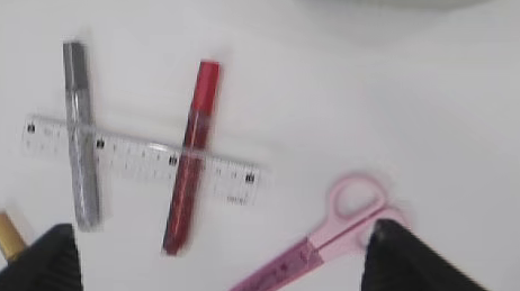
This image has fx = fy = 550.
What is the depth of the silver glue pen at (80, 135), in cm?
36.1
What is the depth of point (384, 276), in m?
0.104
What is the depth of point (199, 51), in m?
0.357
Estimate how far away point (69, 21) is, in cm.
37.8
